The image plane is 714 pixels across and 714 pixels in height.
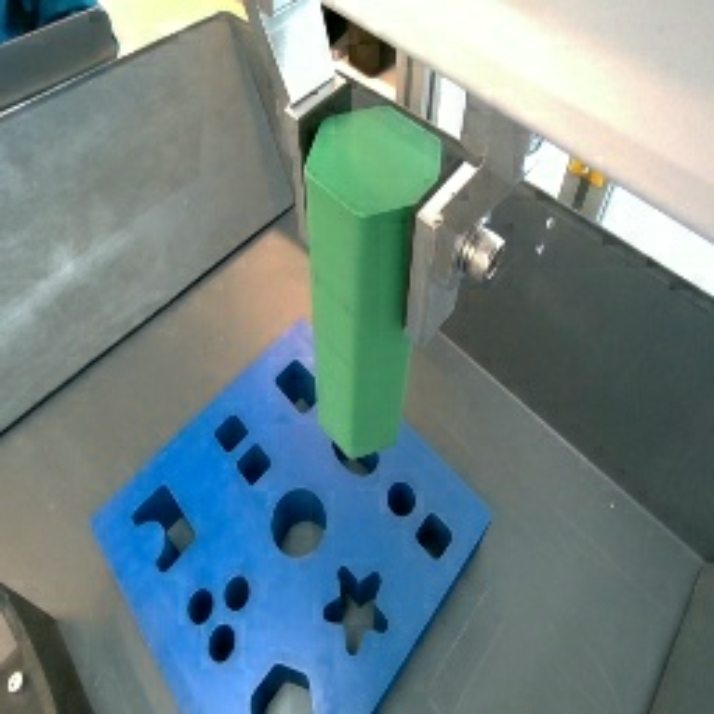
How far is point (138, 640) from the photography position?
34.9 centimetres

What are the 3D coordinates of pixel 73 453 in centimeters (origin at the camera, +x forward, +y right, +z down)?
(43.1, -27.5, 7.2)

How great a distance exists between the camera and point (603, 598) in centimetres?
35.8

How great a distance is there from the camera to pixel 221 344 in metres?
0.495

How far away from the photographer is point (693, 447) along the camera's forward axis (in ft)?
1.126

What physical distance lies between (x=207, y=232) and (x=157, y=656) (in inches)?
14.84

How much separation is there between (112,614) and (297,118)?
14.37 inches

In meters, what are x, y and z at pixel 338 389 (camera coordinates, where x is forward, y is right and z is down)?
(0.155, -0.004, 0.009)

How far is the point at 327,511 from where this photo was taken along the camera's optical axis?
0.346 m

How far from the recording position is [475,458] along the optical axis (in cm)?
42.1

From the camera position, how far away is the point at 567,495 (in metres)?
0.402

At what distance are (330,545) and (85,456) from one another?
268 millimetres

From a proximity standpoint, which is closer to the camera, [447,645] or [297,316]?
[447,645]

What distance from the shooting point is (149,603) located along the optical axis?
315mm

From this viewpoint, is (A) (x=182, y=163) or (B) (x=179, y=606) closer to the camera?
(B) (x=179, y=606)

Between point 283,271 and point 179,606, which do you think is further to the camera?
point 283,271

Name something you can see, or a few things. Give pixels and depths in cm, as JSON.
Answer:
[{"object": "bar", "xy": [358, 336], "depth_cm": 13.2}]

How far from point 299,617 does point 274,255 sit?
1.164ft
